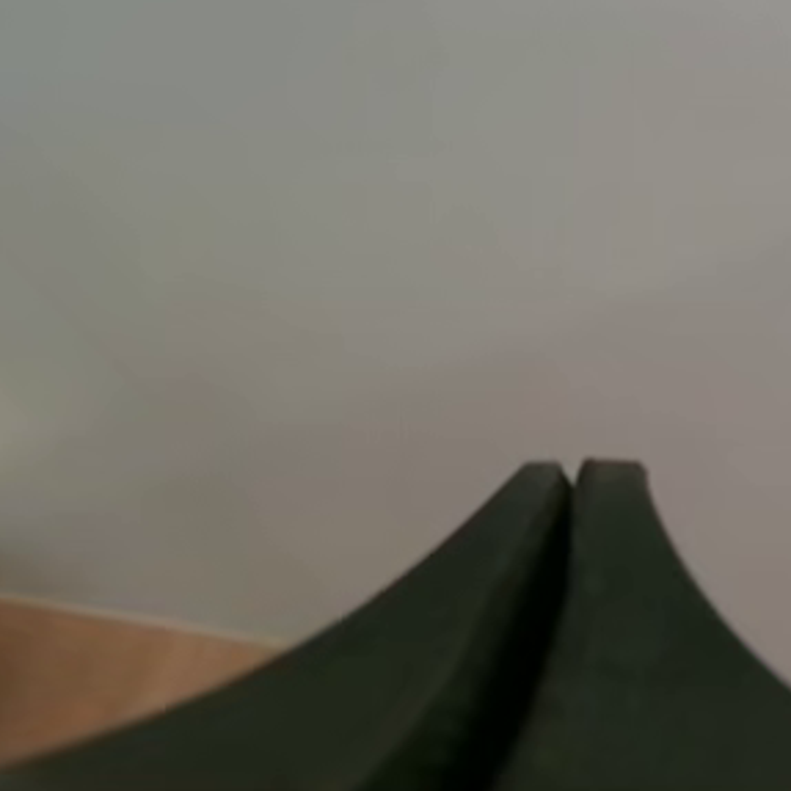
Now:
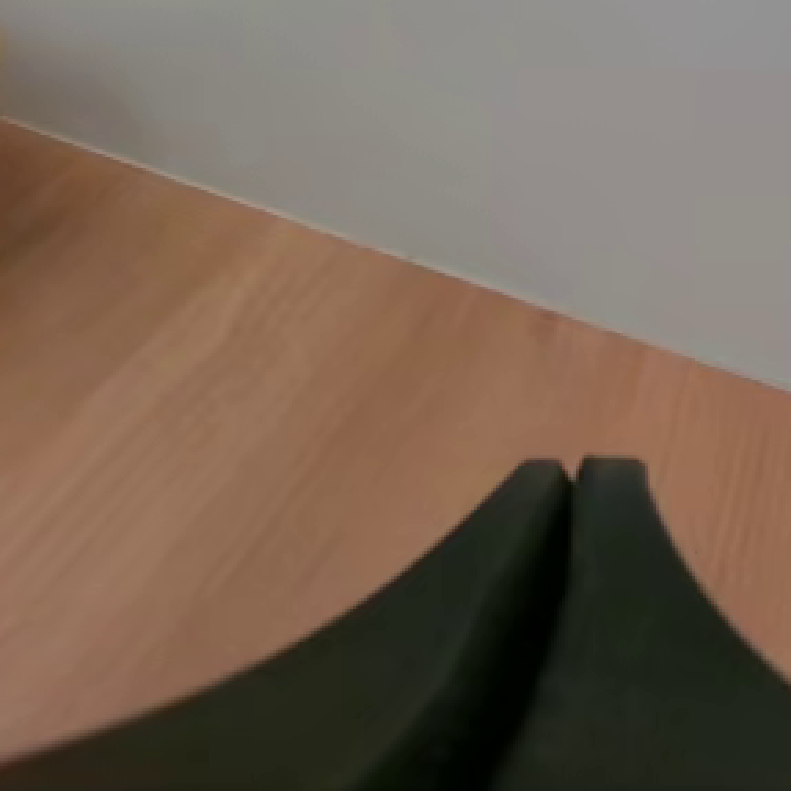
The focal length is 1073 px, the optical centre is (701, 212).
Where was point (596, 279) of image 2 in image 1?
hidden
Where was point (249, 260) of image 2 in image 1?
[158, 682]
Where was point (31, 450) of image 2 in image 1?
out of view
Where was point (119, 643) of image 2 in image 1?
out of view
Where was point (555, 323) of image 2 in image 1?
hidden
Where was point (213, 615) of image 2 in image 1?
out of view
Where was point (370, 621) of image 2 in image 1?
on the gripper
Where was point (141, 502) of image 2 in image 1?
out of view
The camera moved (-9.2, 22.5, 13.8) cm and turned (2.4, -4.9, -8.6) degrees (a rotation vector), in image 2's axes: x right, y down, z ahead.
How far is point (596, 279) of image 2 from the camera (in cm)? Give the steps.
In image 1: hidden, so can't triangulate
Depth by eye ≈ 48.3 cm
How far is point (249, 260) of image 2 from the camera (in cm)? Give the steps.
In image 1: (158, 682)
Lens distortion: small
With the camera's turn undone = (158, 682) rotated by (-2.4, 4.9, 8.6) degrees = (195, 637)
Parallax in y = 637 - 260 = 377 px
Pixels from centre = 637 - 212 = 425 px
Depth = (focal length × move down - pixels from centre × move ahead) / parallax = (1073 × 22.5 - 425 × 13.8) / 377 = (24142.5 - 5865) / 377 = 18277.5 / 377 = 48.5 cm
